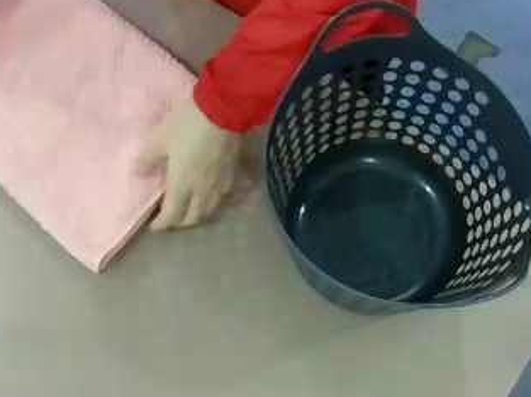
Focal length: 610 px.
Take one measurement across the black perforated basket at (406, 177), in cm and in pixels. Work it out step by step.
Real span ~ 26.1 cm
Edge pixels: (288, 90), (519, 280)
Span in pixels = sqrt((519 - 288)**2 + (280 - 90)**2) = 299 px
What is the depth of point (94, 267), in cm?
63.0
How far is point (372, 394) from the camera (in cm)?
65.8
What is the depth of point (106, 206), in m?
0.65
